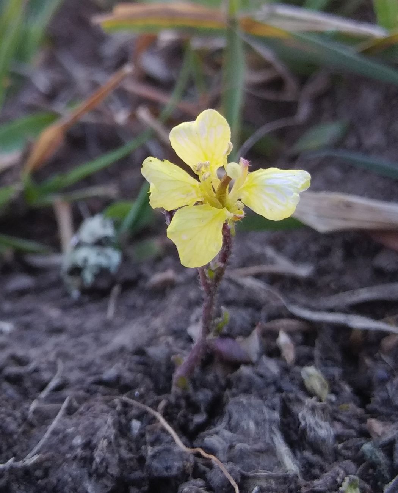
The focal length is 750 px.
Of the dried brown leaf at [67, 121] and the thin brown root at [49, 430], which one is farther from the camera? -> The dried brown leaf
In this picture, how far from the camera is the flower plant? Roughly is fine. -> 10 cm
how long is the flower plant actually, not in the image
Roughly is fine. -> 4 cm
